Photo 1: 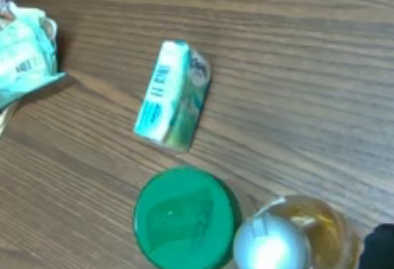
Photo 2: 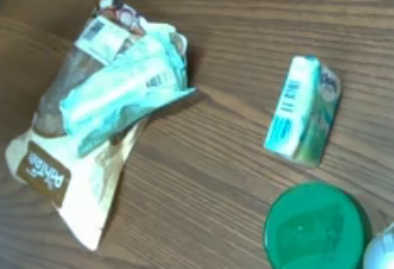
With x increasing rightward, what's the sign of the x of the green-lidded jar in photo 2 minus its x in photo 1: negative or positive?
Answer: Positive
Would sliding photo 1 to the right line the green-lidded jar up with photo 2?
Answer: Yes
